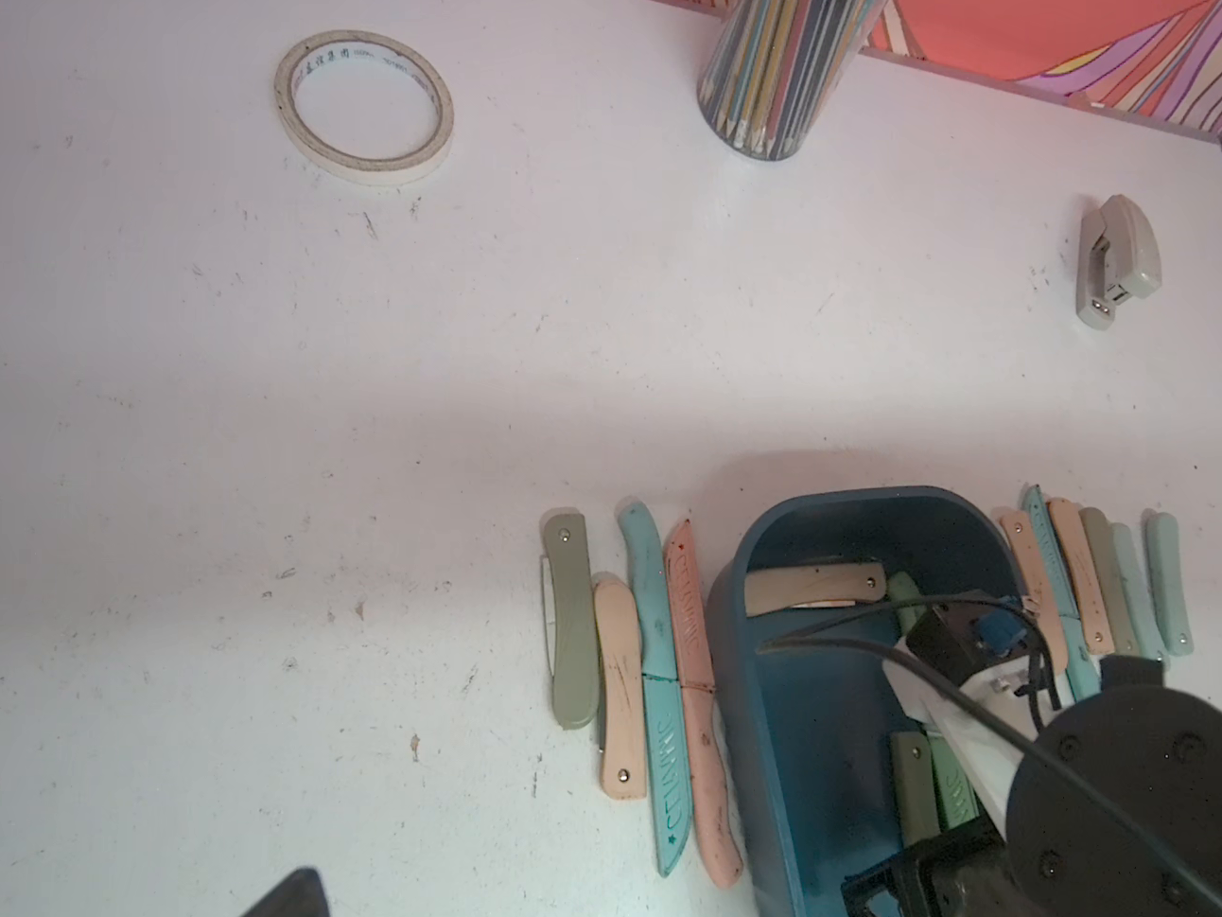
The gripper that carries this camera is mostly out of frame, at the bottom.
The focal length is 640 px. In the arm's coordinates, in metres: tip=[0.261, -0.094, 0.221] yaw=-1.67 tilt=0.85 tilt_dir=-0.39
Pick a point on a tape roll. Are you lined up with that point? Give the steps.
Tape roll: pixel (339, 45)
Going straight down, the gripper lands at: (489, 825)
Offset right in the picture ≈ -0.110 m
Offset up in the picture ≈ 0.383 m
Picture right, in the arm's axes = (cos(yaw), sin(yaw)) = (cos(-1.67), sin(-1.67)) = (-0.099, -0.995)
Picture up, in the arm's axes = (-sin(yaw), cos(yaw)) = (0.995, -0.099)
Move = offset right × picture right + offset up × picture up = -0.110 × (-0.099, -0.995) + 0.383 × (0.995, -0.099) = (0.392, 0.072) m
Goal = tip + move = (0.261, -0.094) + (0.392, 0.072) = (0.653, -0.022) m
Length of the move = √(0.392² + 0.072²) = 0.399 m
Lined up (within 0.02 m)? 0.399 ≥ 0.02, so no
